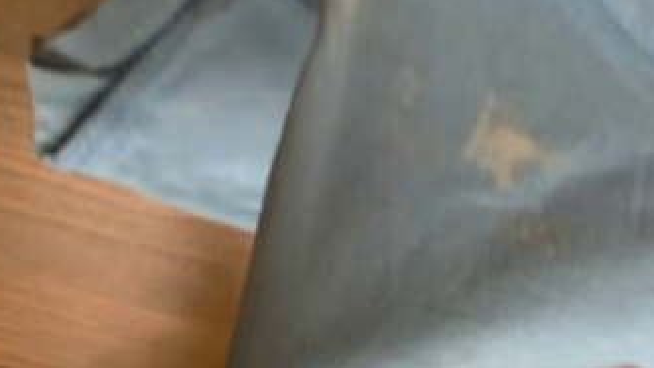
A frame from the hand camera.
The point at (x=130, y=302) sits 12.8 in from the camera.
The point at (x=154, y=42) is at a depth of 9.9 in.
By my estimate, the point at (x=257, y=99) is 10.7 in from the camera.
In this image, the point at (x=91, y=278) is behind the point at (x=324, y=83) by roughly 2.2 in.
The camera sees the point at (x=493, y=122) at a depth of 11.3 in.
The distance between the lens and the point at (x=32, y=20) is 9.5 in.
From the point at (x=154, y=42) to the point at (x=493, y=122) it is 5.8 in.
